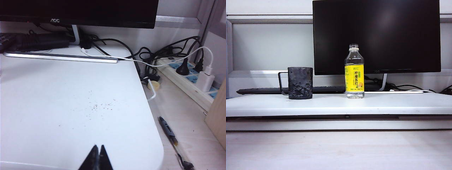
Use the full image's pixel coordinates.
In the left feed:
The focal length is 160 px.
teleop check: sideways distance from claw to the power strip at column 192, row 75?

right by 22.0cm

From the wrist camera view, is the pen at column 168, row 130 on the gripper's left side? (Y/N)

N

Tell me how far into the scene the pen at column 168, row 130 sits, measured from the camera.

30.6cm

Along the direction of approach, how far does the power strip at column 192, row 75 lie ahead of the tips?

34.2cm

